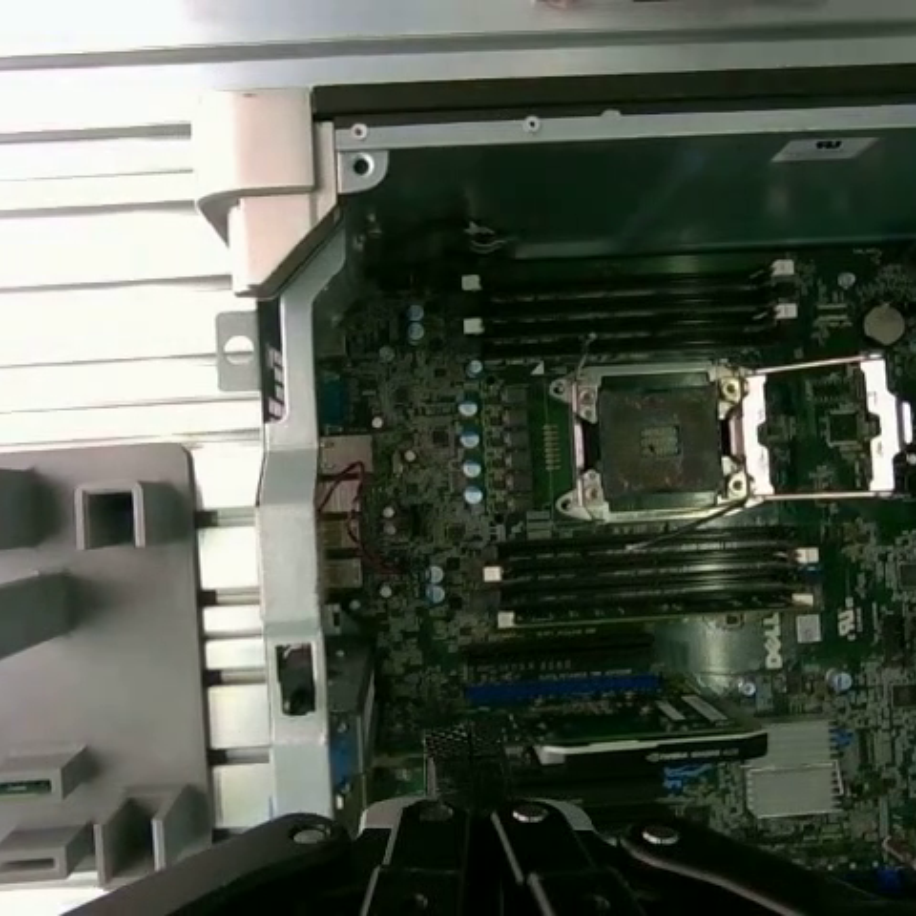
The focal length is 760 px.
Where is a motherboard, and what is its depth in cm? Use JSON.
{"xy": [634, 495], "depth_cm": 36.2}
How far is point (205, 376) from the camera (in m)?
0.384
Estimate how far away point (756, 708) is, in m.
0.364
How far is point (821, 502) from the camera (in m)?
0.367
